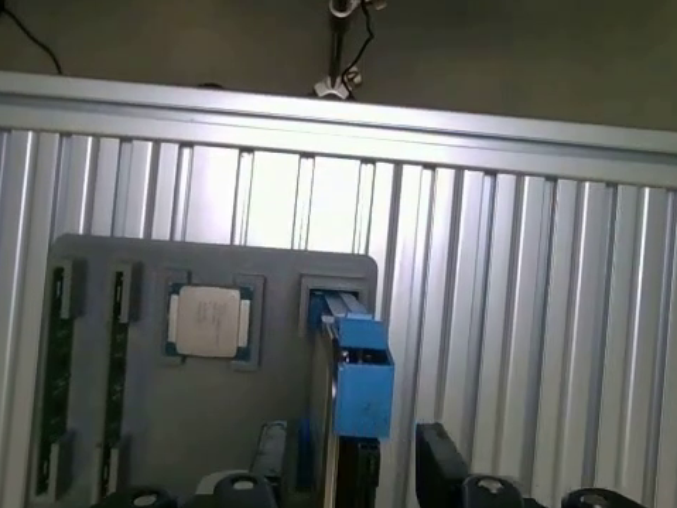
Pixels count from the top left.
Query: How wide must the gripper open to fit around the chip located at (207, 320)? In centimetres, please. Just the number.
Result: 5.1
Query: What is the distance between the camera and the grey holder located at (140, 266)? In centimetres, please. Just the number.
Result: 34.9
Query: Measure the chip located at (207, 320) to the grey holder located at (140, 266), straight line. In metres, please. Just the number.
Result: 0.056
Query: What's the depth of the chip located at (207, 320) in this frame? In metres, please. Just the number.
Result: 0.334
